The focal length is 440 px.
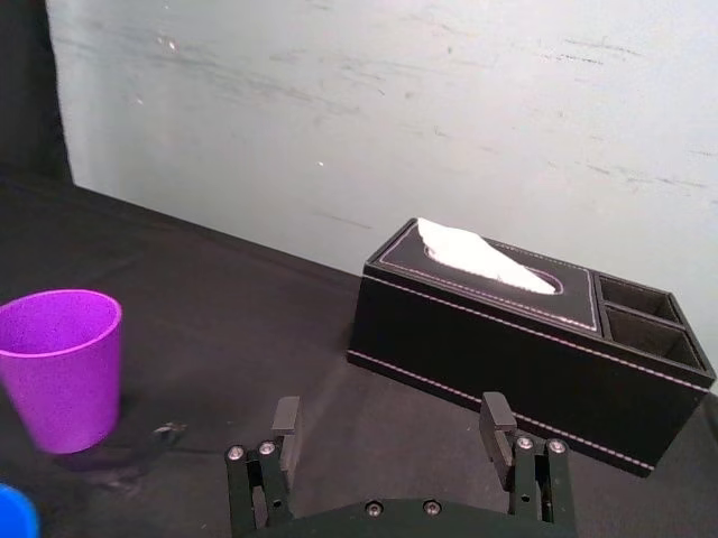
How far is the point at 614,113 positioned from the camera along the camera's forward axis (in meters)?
0.563

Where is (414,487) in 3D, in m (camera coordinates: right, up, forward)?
(0.032, -0.133, 0.277)

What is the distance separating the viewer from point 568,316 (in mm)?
305

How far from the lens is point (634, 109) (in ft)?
1.813

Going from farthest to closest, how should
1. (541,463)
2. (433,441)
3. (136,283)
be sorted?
1. (136,283)
2. (433,441)
3. (541,463)

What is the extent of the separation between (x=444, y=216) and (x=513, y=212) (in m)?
0.104

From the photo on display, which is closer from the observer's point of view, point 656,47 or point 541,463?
point 541,463

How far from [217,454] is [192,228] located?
0.345 meters

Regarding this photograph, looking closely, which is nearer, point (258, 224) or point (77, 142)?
point (258, 224)

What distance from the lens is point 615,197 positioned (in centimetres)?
59.9

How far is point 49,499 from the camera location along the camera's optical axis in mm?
234

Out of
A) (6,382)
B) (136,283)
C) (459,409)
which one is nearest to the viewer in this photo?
(6,382)

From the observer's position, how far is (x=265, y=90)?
0.739 m

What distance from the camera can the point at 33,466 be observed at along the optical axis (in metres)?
0.248

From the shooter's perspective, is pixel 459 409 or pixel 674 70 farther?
pixel 674 70

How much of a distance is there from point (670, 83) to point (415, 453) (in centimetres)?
54.0

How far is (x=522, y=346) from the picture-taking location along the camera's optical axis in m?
0.306

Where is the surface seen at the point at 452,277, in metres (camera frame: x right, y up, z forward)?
(0.067, -0.001, 0.332)

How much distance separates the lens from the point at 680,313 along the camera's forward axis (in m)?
0.344

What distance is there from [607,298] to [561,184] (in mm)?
288

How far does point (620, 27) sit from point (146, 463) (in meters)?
0.660

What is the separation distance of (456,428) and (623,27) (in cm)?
52.1

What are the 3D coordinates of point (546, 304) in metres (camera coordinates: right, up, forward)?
(0.132, -0.020, 0.317)
